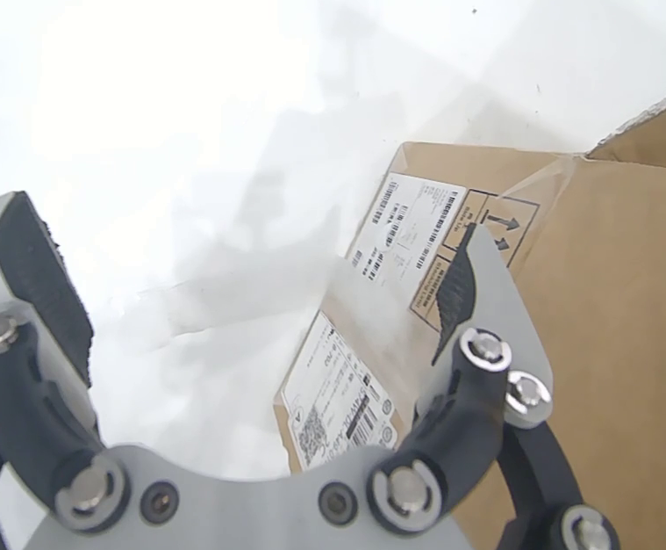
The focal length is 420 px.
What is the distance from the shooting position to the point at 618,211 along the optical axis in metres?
0.154

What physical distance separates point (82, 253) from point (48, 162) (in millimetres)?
68

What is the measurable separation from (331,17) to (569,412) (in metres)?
0.262

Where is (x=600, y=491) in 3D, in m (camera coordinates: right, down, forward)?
(0.073, 0.059, 0.135)

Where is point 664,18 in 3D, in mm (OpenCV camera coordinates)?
(279, -211, 353)

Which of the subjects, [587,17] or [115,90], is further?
[587,17]

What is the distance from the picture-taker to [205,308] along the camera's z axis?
0.317 metres

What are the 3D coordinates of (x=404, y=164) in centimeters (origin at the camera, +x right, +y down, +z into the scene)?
(5.1, -7.9, 30.6)

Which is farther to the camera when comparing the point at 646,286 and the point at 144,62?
the point at 144,62

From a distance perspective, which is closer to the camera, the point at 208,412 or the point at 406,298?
the point at 406,298

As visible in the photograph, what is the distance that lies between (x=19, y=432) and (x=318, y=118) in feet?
0.895

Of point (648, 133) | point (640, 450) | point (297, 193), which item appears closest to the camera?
point (640, 450)

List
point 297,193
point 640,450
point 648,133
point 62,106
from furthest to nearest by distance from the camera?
point 297,193 > point 62,106 > point 648,133 > point 640,450

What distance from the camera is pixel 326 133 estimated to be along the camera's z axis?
0.300 m

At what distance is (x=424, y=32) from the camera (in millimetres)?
298

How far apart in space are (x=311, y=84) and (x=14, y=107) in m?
0.204

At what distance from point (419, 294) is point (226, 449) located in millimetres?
231

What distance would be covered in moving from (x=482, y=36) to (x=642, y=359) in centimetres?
26.9

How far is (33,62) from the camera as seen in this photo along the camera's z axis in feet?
0.728

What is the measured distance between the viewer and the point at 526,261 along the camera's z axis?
7.21 inches

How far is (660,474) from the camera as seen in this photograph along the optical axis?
0.405ft

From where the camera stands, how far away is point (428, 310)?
22.8 cm

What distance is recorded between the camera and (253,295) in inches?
12.81
